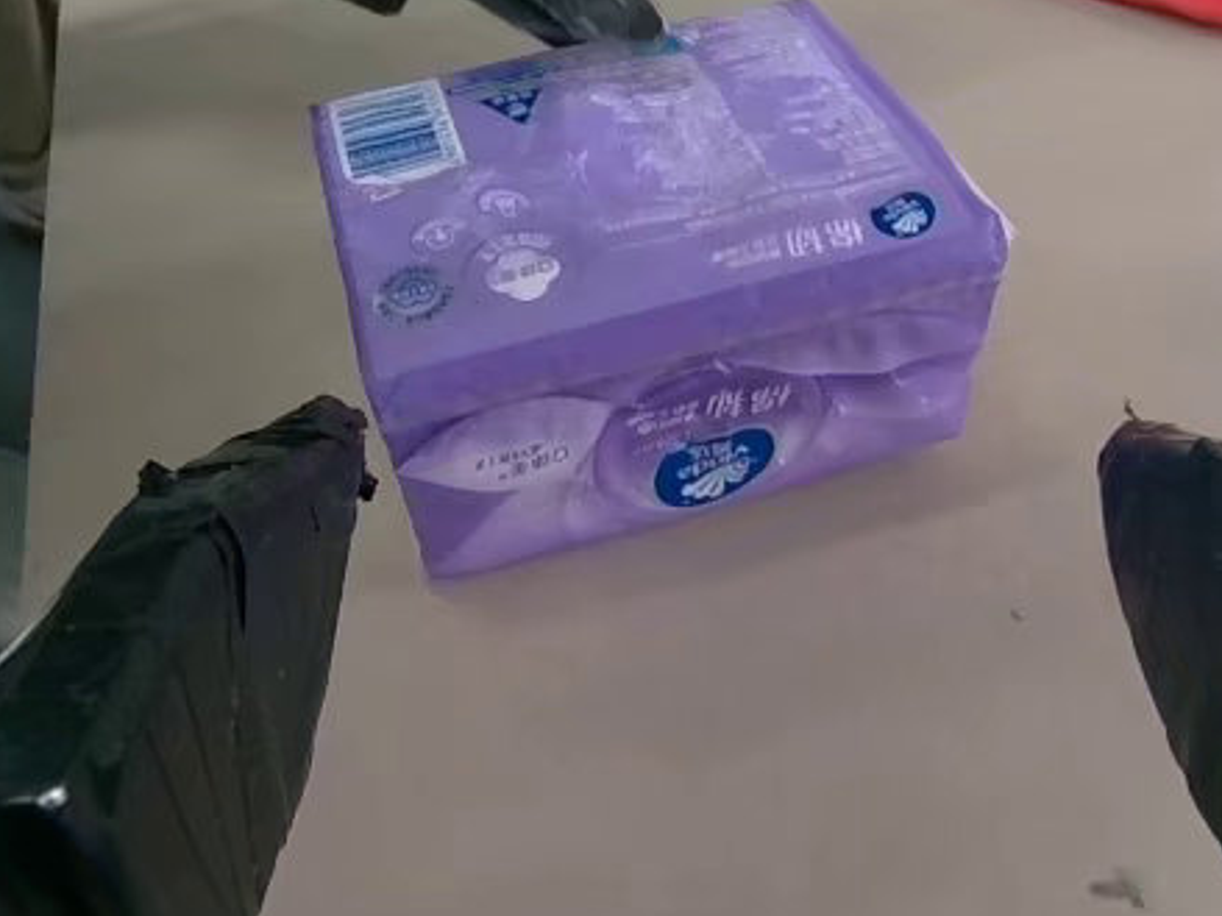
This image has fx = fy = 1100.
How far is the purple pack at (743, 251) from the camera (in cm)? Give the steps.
Physical size: about 11.8 cm
Endpoints: (361, 347), (980, 193)
Size in pixels = sqrt((980 - 361)^2 + (347 - 193)^2) = 638 px
Depth = focal length * physical size / size in pixels = 1100 * 11.8 / 638 = 20.3 cm
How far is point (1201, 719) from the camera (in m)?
0.082
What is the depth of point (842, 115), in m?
0.227
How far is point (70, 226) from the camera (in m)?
0.308
